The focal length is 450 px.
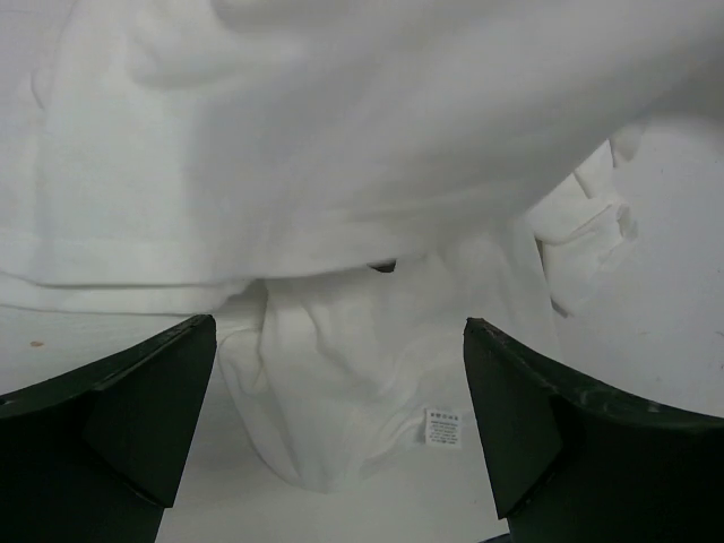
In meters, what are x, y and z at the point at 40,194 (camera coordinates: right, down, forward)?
(-0.181, -0.047, 0.253)

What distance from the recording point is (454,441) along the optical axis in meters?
0.325

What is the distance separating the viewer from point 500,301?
1.129 feet

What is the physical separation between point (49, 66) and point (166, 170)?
8.3 centimetres

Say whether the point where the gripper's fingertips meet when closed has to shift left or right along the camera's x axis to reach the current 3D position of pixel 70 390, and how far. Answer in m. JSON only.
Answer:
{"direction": "left", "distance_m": 0.048}

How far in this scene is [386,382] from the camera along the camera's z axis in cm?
29.5

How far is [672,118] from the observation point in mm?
431

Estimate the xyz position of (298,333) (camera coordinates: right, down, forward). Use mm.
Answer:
(-35, 36, 278)

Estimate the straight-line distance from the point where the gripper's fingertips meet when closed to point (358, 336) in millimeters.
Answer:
135

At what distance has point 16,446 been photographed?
6.4cm

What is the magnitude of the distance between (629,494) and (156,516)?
103 mm

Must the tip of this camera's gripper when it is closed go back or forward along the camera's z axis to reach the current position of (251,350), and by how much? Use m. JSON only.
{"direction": "forward", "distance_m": 0.139}

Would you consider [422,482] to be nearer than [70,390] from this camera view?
No

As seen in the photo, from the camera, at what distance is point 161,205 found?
0.904 ft

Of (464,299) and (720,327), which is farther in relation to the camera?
(720,327)

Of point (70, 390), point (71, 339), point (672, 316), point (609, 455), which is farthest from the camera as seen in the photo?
point (672, 316)

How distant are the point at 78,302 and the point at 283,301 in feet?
0.397

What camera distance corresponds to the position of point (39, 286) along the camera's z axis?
0.255 metres

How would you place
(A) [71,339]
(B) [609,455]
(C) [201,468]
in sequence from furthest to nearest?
(C) [201,468] → (A) [71,339] → (B) [609,455]

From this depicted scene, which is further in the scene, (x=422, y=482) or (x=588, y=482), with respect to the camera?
(x=422, y=482)

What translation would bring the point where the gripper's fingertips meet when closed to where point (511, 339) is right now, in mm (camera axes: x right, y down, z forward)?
(47, 0, -34)

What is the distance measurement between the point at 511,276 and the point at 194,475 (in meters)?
0.267

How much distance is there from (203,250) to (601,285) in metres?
0.324

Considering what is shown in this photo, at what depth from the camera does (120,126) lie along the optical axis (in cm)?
26.6

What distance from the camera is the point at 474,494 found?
366mm

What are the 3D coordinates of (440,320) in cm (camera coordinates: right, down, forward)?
(6.4, 3.3, 32.7)

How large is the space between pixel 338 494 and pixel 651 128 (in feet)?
1.423
